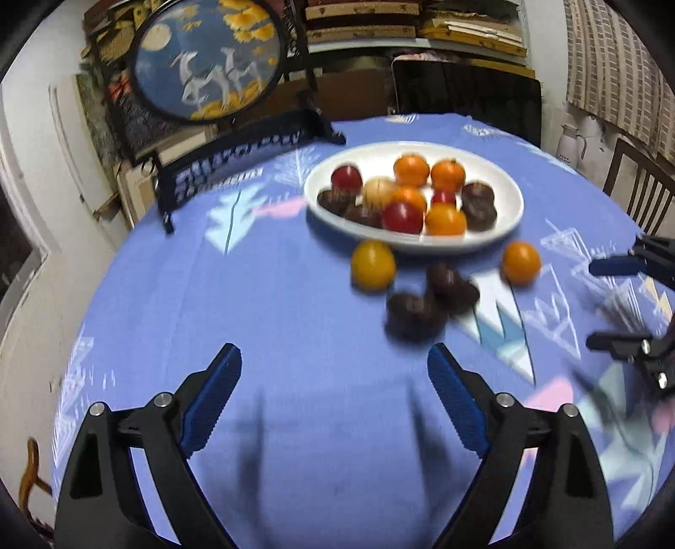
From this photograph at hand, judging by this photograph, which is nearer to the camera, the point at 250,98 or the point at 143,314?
the point at 143,314

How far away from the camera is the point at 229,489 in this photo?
0.110 m

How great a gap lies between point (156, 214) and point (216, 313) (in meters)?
0.360

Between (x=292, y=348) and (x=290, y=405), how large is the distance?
4.3cm

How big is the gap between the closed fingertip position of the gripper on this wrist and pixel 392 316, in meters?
0.049

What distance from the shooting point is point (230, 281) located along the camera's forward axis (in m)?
0.244

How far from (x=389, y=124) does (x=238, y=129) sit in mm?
373

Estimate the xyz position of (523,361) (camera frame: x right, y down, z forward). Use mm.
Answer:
(133, 59, 140)

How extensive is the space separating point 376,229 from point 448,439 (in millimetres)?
181

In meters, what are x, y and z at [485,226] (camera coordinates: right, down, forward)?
(0.146, -0.050, 0.216)

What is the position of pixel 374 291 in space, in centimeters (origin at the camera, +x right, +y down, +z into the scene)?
(3.3, 1.1, 20.8)

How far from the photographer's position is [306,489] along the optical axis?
0.110 meters

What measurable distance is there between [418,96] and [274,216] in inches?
113.09

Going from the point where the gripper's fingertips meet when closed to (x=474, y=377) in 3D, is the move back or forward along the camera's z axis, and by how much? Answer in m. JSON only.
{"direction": "back", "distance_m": 0.050}

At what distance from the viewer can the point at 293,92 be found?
0.965 m

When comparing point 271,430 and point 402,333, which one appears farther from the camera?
point 402,333

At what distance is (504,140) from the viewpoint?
16.34 inches

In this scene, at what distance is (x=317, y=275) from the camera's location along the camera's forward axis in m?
0.231

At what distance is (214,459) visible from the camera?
0.125 meters

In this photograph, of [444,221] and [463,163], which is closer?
[444,221]

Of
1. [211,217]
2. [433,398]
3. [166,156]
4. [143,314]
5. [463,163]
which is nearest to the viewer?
[433,398]

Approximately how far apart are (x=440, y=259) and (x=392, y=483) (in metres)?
0.184

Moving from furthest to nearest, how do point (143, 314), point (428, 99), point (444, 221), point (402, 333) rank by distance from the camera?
point (428, 99)
point (143, 314)
point (444, 221)
point (402, 333)

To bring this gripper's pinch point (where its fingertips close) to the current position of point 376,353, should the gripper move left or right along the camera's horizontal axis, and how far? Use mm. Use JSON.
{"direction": "right", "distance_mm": 29}

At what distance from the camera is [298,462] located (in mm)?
123

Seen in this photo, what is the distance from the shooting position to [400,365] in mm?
160

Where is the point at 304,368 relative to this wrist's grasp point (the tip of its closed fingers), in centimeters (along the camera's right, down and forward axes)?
(-2.0, 2.7, 3.9)
